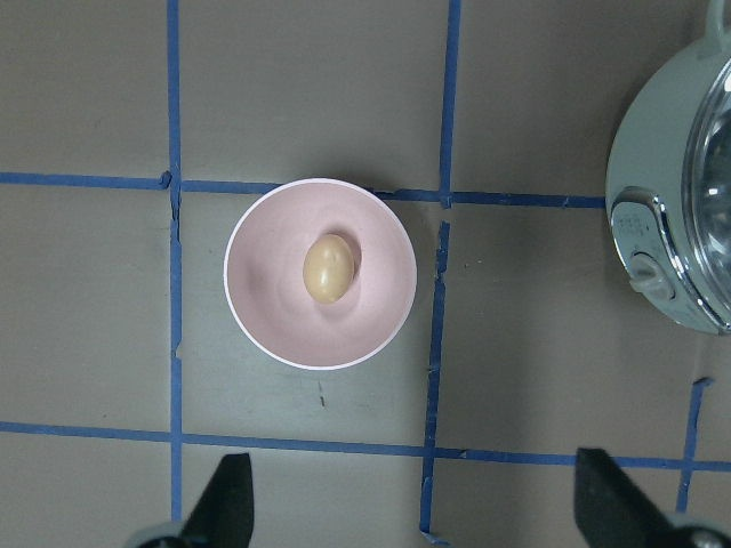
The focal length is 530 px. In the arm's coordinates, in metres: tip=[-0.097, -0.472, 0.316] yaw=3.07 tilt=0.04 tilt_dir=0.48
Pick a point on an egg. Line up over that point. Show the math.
Egg: pixel (328, 268)
Where the gripper would land: (396, 305)
Gap right in the image ≈ -0.056 m
Gap up in the image ≈ 0.028 m
Image right, in the arm's axes = (cos(yaw), sin(yaw)) = (cos(3.07), sin(3.07)) = (-0.997, 0.072)
Image up, in the arm's axes = (-sin(yaw), cos(yaw)) = (-0.072, -0.997)
Move = gap right * image right + gap up * image up = -0.056 * (-0.997, 0.072) + 0.028 * (-0.072, -0.997) = (0.054, -0.032) m
New position = tip + move = (-0.097, -0.472) + (0.054, -0.032) = (-0.043, -0.504) m
Length of the move = sqrt(0.054^2 + (-0.032)^2) = 0.063 m
Already lined up (within 0.02 m)? 0.063 >= 0.02, so no
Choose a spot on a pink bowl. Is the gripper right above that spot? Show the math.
Pink bowl: pixel (300, 331)
Where the gripper would land: (396, 305)
Gap right in the image ≈ -0.082 m
Gap up in the image ≈ -0.028 m
Image right, in the arm's axes = (cos(yaw), sin(yaw)) = (cos(3.07), sin(3.07)) = (-0.997, 0.072)
Image up, in the arm's axes = (-sin(yaw), cos(yaw)) = (-0.072, -0.997)
Move = gap right * image right + gap up * image up = -0.082 * (-0.997, 0.072) + (-0.028) * (-0.072, -0.997) = (0.084, 0.022) m
New position = tip + move = (-0.097, -0.472) + (0.084, 0.022) = (-0.013, -0.450) m
Length of the move = sqrt(0.084^2 + 0.022^2) = 0.087 m
Lined up (within 0.02 m)? 0.087 >= 0.02, so no
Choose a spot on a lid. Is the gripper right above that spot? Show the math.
Lid: pixel (706, 177)
Where the gripper would land: (396, 305)
Gap right in the image ≈ 0.190 m
Gap up in the image ≈ 0.094 m
Image right, in the arm's axes = (cos(yaw), sin(yaw)) = (cos(3.07), sin(3.07)) = (-0.997, 0.072)
Image up, in the arm's axes = (-sin(yaw), cos(yaw)) = (-0.072, -0.997)
Move = gap right * image right + gap up * image up = 0.190 * (-0.997, 0.072) + 0.094 * (-0.072, -0.997) = (-0.196, -0.080) m
New position = tip + move = (-0.097, -0.472) + (-0.196, -0.080) = (-0.293, -0.552) m
Length of the move = sqrt((-0.196)^2 + (-0.080)^2) = 0.212 m
Lined up (within 0.02 m)? 0.212 >= 0.02, so no
